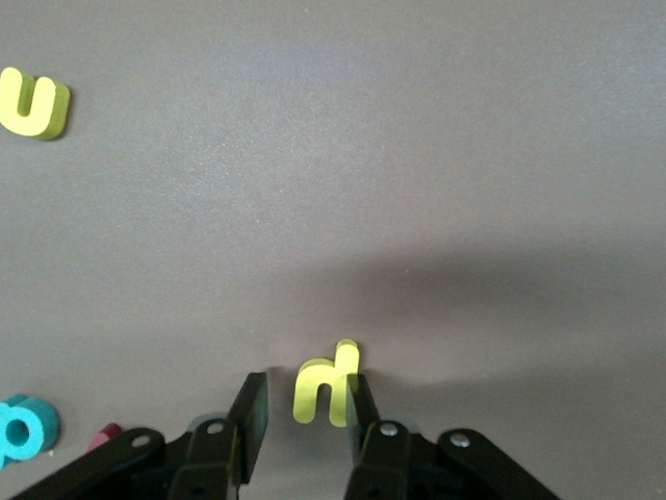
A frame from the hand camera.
Question: distance from camera to pixel (x=630, y=271)?
(A) 0.150 meters
(B) 0.106 meters
Answer: (A)

Question: Tell me the distance between the camera and pixel (x=10, y=335).
(A) 0.248 meters
(B) 0.348 meters
(C) 0.176 meters
(D) 0.126 meters
Answer: (C)

Question: What depth would a depth sensor at the camera report for pixel (x=408, y=295)?
(A) 0.067 meters
(B) 0.103 meters
(C) 0.043 meters
(D) 0.158 meters
Answer: (D)

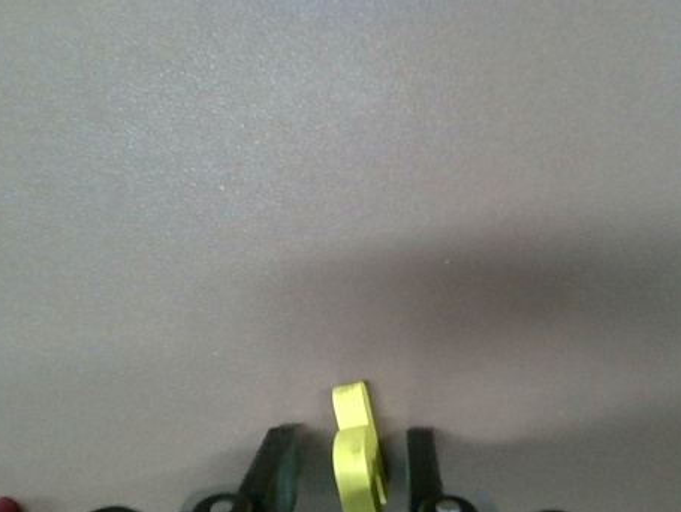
Question: distance from camera to pixel (x=517, y=51)?
(A) 0.143 meters
(B) 0.258 meters
(C) 0.079 meters
Answer: (A)

Question: Tell me the distance between the camera and pixel (x=404, y=404).
(A) 0.683 meters
(B) 0.326 meters
(C) 1.431 meters
(D) 0.156 meters
Answer: (D)

Question: What depth would a depth sensor at the camera report for pixel (x=615, y=398)?
(A) 0.313 meters
(B) 0.148 meters
Answer: (B)

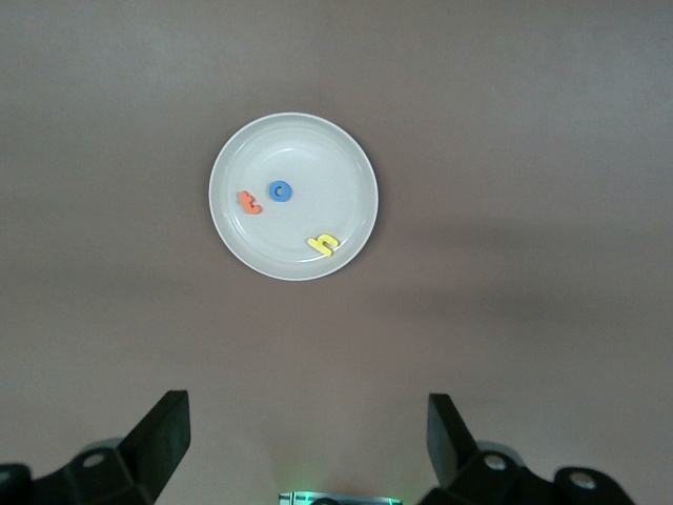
Question: distance from camera to pixel (x=514, y=189)?
(A) 0.237 meters
(B) 0.495 meters
Answer: (B)

Question: Tell me the distance between the camera and pixel (x=375, y=257).
(A) 1.043 meters
(B) 2.076 meters
(C) 0.523 meters
Answer: (C)

Question: What depth would a depth sensor at the camera report for pixel (x=342, y=424)?
(A) 0.599 meters
(B) 0.290 meters
Answer: (A)

